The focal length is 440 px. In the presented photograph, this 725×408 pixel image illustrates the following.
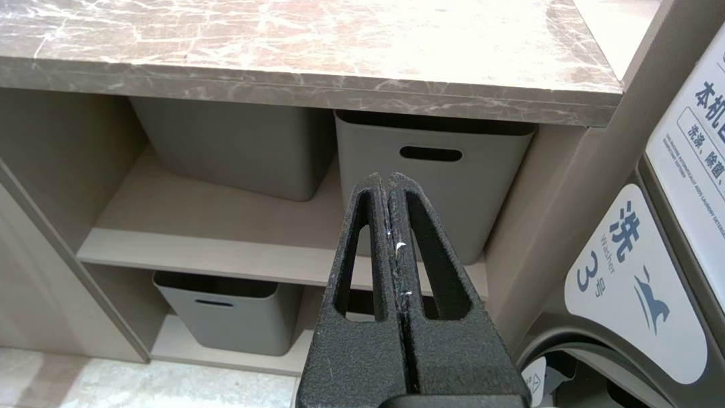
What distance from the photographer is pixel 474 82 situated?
0.39 meters

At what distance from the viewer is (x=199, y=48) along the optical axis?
426mm

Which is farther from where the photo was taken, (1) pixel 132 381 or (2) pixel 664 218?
(1) pixel 132 381

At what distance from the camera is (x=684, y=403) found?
0.27 metres

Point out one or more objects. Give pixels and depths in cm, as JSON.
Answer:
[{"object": "washer", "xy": [691, 248], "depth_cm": 27.5}]

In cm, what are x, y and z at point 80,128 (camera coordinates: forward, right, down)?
(74.7, -49.4, -13.2)

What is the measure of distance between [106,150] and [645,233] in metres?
0.87

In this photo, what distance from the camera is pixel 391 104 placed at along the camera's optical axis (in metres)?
0.41

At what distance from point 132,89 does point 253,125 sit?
0.998 feet

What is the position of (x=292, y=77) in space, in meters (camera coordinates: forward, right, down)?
(0.403, -0.065, -0.117)

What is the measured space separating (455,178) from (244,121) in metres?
0.36

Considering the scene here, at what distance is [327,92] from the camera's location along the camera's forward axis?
0.41 metres

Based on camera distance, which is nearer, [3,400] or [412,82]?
[412,82]

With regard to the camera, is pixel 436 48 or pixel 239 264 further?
pixel 239 264

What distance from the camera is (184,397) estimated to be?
3.405 ft

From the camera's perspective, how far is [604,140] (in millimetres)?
422

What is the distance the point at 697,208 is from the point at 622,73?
184 millimetres

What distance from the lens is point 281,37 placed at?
0.44m
